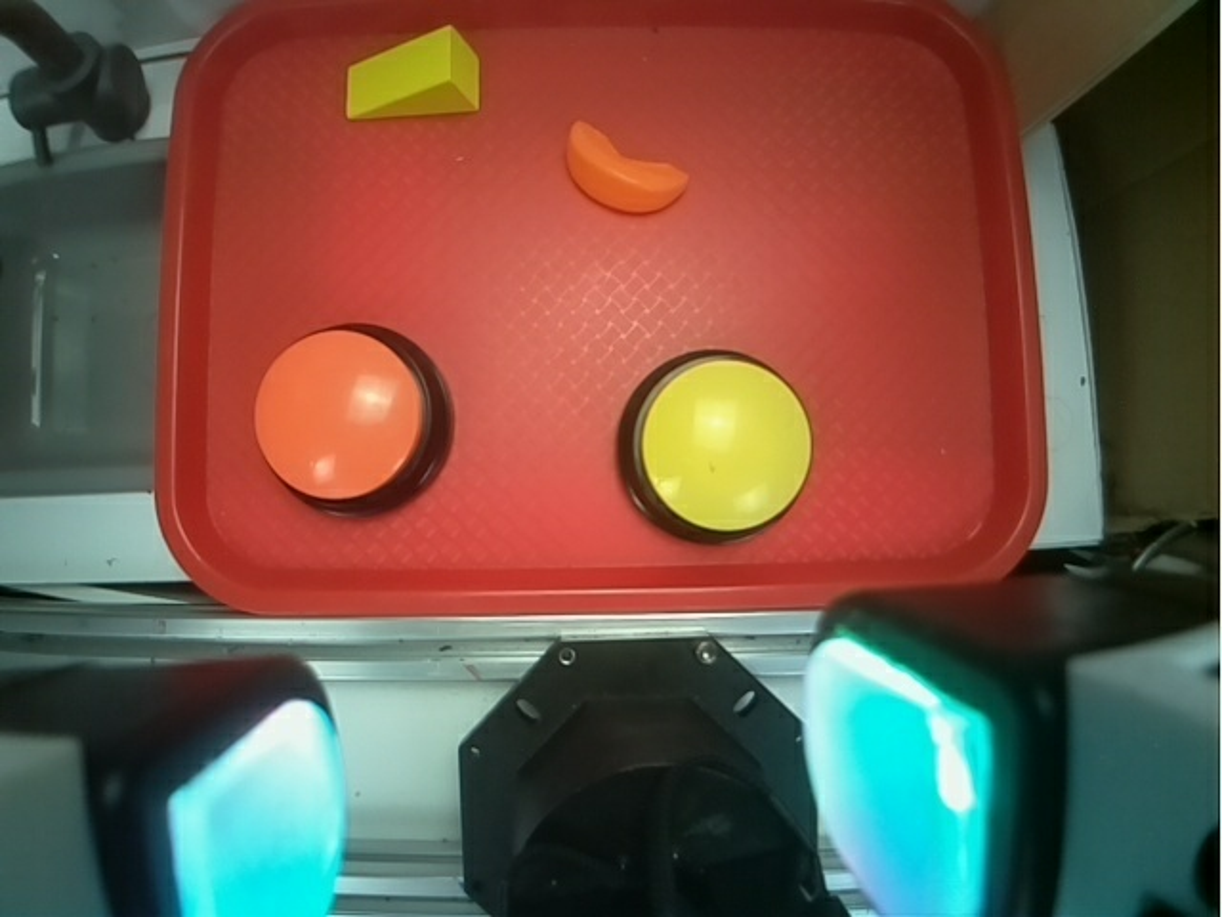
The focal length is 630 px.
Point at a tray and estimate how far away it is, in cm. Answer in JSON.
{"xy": [898, 287], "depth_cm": 29.9}
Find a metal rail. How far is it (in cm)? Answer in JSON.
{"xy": [573, 631], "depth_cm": 27.6}
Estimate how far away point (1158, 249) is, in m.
0.272
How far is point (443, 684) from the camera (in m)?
0.281
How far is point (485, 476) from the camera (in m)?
0.290
